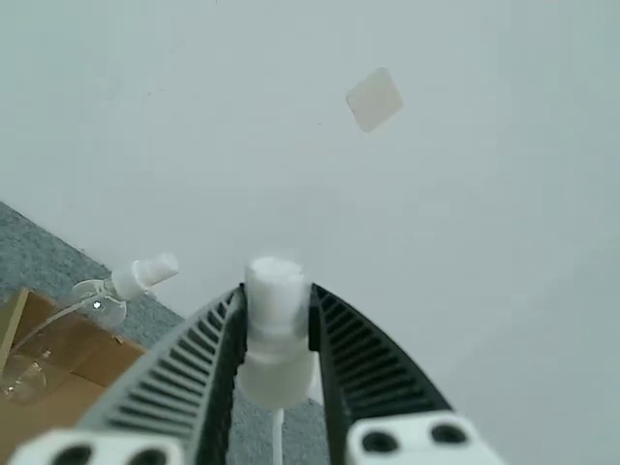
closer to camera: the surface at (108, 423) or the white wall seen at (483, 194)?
The surface at (108, 423) is closest.
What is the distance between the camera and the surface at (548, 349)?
I'd estimate 63.6 centimeters.
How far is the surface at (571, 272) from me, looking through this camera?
The camera is 59.7 centimeters from the surface at (571, 272).
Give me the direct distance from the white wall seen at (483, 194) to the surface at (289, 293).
Somewhere around 46.9 centimeters.
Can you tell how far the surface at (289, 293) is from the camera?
It's roughly 12.4 centimeters from the lens.
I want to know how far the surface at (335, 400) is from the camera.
I'd say 9.1 centimeters.
